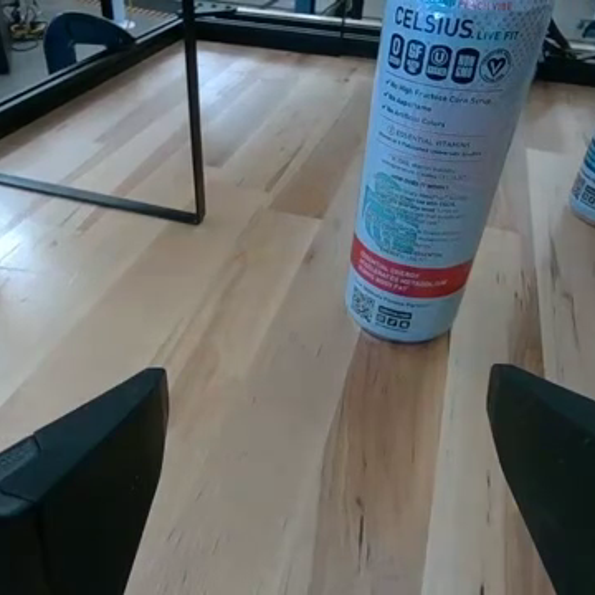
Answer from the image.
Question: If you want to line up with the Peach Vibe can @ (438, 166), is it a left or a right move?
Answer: Right.

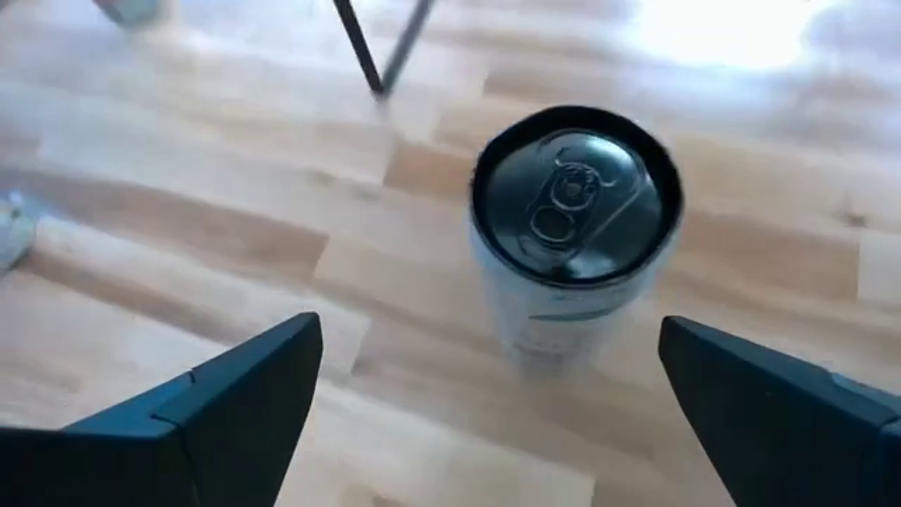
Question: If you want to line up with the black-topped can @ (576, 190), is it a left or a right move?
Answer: Right.

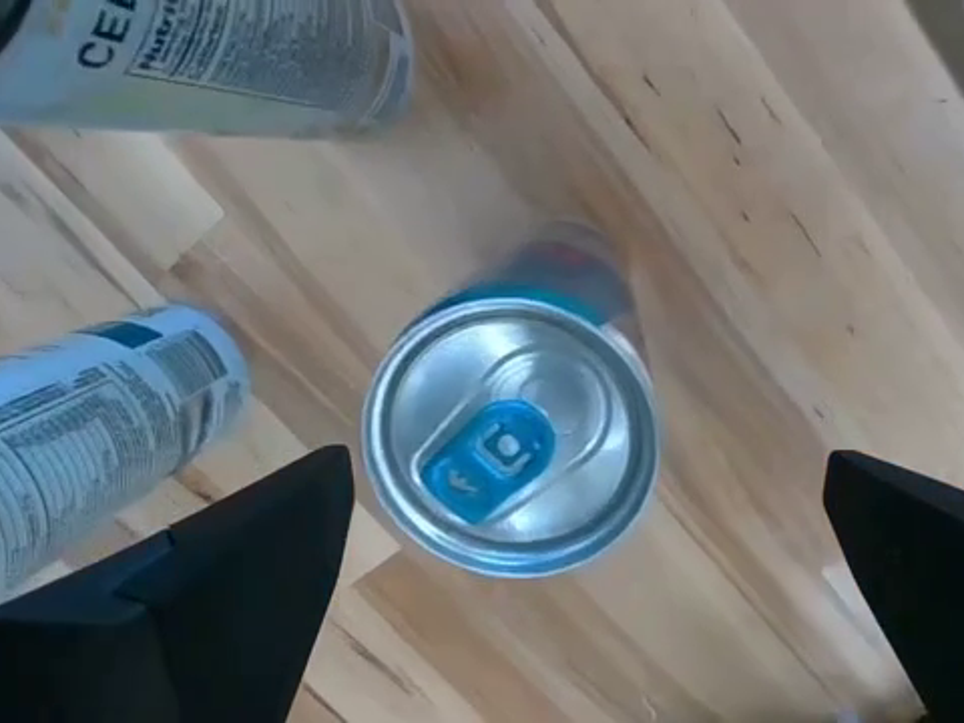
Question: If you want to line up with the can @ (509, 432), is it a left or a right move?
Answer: Left.

